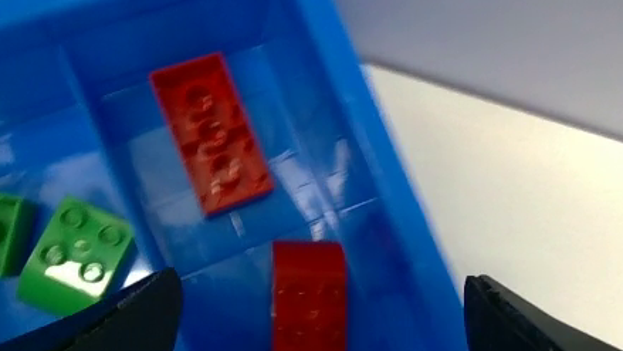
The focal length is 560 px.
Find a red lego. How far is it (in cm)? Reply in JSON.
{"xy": [226, 166], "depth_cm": 23.6}
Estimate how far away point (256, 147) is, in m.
0.238
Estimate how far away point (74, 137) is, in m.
0.244
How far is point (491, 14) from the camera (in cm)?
22.8
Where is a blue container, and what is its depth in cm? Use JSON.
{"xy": [21, 95], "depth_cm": 21.6}
